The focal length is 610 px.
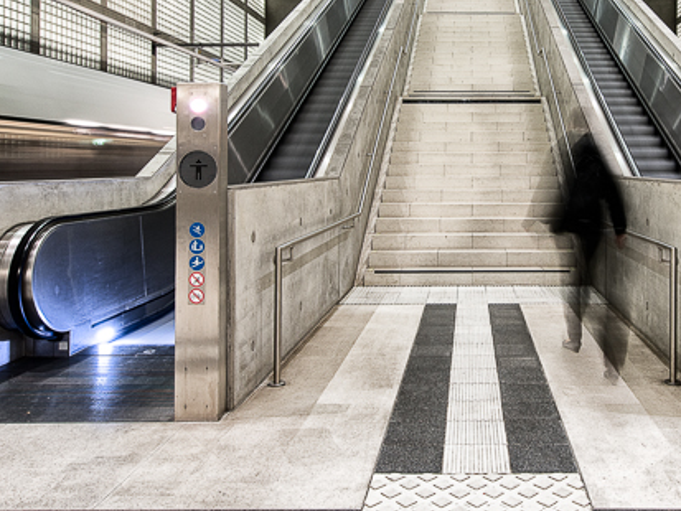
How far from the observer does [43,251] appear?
16.1 feet

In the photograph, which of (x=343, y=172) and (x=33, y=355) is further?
(x=343, y=172)

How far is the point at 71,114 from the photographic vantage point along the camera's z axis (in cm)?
967

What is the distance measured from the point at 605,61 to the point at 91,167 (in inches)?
328

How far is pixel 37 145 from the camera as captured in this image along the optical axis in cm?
906

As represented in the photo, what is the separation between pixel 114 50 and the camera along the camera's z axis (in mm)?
12312

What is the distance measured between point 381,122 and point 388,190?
44.4 inches

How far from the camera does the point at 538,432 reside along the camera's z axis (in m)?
3.27

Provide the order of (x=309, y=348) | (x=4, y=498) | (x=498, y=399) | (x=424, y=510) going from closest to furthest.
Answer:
(x=424, y=510)
(x=4, y=498)
(x=498, y=399)
(x=309, y=348)

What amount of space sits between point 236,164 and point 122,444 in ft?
12.4

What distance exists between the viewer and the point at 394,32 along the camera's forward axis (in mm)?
10409

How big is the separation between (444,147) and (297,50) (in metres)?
2.60

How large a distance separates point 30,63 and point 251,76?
10.3 feet

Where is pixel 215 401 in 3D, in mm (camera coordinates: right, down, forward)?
(-637, 790, 3844)

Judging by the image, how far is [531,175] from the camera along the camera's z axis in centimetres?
833

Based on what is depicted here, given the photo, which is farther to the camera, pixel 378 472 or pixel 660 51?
pixel 660 51

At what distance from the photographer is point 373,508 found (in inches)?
107

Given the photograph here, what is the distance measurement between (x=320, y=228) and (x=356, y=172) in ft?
7.32

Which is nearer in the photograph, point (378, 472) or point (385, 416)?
point (378, 472)

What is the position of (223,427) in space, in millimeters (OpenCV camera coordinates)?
(-572, 911, 3737)

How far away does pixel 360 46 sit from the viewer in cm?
1131

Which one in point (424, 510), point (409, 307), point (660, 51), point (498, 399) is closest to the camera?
point (424, 510)

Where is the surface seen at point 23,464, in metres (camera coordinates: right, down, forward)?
(-1.43, 0.96, 3.50)
